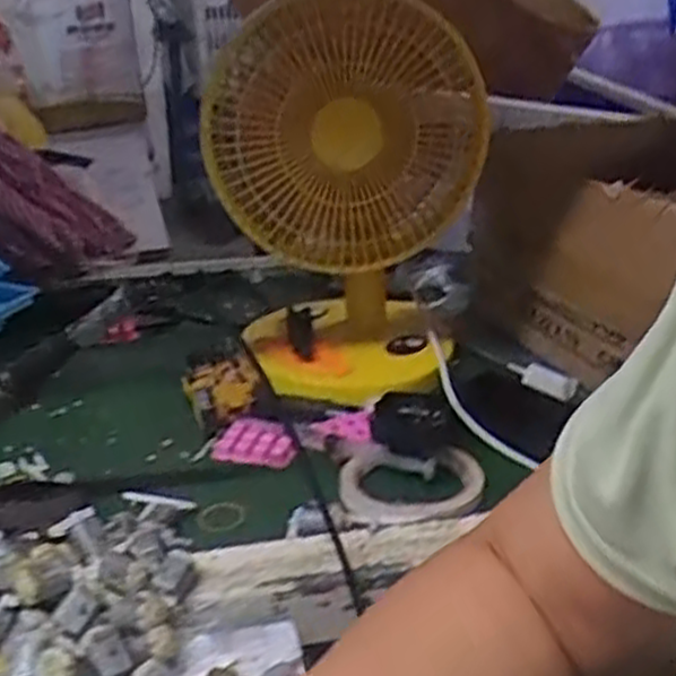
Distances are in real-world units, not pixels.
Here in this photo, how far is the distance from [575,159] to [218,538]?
0.565 metres

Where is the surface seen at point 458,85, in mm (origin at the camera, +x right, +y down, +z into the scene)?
(91, -191, 659)

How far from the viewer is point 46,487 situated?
61.3cm

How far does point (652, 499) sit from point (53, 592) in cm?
33.2

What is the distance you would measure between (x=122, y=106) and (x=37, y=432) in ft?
4.874

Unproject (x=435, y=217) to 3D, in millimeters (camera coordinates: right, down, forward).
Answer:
(79, -98, 711)

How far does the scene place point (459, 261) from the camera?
0.931 m

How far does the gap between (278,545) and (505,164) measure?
471 millimetres

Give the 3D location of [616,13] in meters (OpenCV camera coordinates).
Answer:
(0.569, -0.664, 1.777)

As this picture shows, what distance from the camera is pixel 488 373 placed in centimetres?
77.0

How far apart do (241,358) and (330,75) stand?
9.92 inches

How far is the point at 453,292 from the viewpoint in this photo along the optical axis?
2.916ft

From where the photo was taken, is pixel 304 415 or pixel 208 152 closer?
pixel 208 152

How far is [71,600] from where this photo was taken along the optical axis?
0.480 metres

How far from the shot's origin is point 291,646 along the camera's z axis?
0.490m

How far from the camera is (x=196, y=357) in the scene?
79.2 cm

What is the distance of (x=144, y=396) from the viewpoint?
735mm

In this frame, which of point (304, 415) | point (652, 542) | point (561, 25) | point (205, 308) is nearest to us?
point (652, 542)

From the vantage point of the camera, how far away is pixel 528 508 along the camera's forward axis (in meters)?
0.383

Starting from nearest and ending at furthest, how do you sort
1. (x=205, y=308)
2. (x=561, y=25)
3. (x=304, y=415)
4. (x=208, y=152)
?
(x=208, y=152), (x=304, y=415), (x=205, y=308), (x=561, y=25)

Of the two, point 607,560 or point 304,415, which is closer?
point 607,560

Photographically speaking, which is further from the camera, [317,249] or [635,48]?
[635,48]

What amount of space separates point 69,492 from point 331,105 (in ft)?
1.109
